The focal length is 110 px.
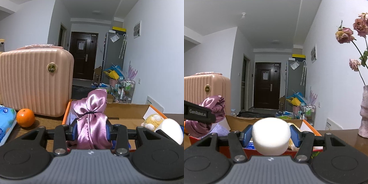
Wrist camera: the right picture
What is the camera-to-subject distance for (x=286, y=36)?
123.29 inches

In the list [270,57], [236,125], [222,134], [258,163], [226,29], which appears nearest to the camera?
[258,163]

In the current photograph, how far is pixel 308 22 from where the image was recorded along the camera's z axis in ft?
6.592

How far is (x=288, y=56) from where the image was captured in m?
4.492

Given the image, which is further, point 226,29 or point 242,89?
point 242,89

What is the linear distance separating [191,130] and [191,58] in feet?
12.317

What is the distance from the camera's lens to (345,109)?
880 mm

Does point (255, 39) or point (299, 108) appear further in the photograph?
point (255, 39)

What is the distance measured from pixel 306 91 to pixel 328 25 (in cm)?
175.5

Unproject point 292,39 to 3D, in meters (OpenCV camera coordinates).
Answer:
(0.585, -1.818, 3.312)

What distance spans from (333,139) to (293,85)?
2.830 metres

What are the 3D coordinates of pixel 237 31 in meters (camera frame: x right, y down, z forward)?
(-1.063, -1.737, 2.498)

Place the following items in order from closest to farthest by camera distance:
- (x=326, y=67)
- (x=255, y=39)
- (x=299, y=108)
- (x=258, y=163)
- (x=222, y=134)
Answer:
(x=258, y=163)
(x=222, y=134)
(x=326, y=67)
(x=299, y=108)
(x=255, y=39)

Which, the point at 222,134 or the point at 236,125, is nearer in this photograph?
the point at 222,134

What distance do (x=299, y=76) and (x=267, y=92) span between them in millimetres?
2107

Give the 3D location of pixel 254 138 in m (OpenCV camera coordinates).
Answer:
(-0.025, 0.054, 0.113)

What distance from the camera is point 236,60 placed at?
2.769 meters

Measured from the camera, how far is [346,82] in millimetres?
897

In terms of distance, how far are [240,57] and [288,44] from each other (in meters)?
1.876

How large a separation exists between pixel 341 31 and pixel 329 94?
48.21 inches

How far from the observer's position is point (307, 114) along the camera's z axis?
1755mm

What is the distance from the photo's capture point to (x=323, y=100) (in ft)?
4.963

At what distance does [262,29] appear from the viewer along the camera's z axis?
273.9cm
